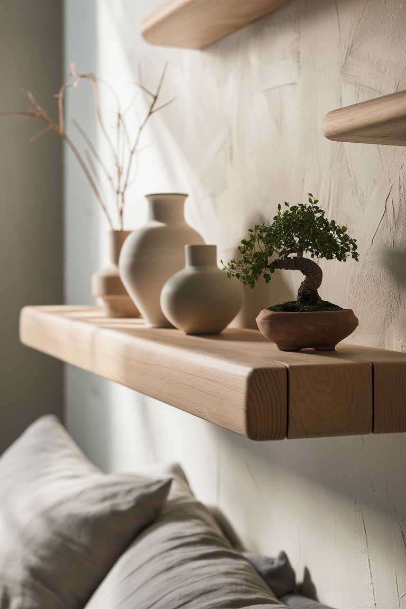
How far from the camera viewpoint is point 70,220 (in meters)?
2.53

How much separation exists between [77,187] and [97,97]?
52cm

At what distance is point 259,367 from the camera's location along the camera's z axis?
768 mm

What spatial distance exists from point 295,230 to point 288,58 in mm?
436

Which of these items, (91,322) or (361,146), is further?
(91,322)

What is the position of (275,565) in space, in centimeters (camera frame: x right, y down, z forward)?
(12, 45, 120)

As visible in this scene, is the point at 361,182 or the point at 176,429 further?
the point at 176,429

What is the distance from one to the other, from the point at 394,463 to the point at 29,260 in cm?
189

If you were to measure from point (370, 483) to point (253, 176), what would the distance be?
1.95 feet

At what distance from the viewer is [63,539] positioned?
1.39 m

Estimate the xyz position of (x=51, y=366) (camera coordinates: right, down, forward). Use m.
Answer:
(-0.57, 0.23, 2.59)

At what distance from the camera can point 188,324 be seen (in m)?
1.13

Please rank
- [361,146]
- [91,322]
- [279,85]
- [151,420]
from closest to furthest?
[361,146] → [279,85] → [91,322] → [151,420]

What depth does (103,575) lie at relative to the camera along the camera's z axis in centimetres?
135

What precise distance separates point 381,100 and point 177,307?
53 centimetres

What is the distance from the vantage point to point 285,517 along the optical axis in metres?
1.23

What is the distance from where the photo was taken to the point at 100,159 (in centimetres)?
217

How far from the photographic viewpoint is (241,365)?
79cm

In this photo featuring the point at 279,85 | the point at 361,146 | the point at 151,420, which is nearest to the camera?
the point at 361,146

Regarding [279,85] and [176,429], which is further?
[176,429]

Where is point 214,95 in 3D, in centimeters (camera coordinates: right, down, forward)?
(2, -43, 143)

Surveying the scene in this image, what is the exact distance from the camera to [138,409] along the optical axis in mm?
1906

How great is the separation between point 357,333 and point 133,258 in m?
0.49
